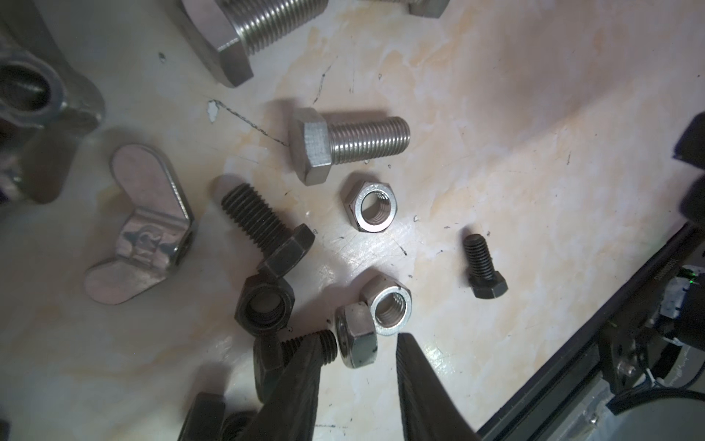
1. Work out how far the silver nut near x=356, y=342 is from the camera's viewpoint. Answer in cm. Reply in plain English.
Measured from the camera, the silver nut near x=356, y=342 is 10.2 cm away.
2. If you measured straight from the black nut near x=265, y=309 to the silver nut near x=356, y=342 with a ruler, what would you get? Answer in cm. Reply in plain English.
The direct distance between the black nut near x=265, y=309 and the silver nut near x=356, y=342 works out to 3.9 cm.
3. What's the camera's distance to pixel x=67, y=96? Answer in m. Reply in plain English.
Looking through the camera, pixel x=67, y=96 is about 0.067 m away.
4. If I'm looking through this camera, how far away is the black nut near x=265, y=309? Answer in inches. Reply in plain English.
Looking through the camera, the black nut near x=265, y=309 is about 3.9 in away.
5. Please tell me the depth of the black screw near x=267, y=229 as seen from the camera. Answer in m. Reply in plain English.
Seen from the camera, the black screw near x=267, y=229 lies at a depth of 0.088 m.
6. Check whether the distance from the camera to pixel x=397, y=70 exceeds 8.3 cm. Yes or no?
yes
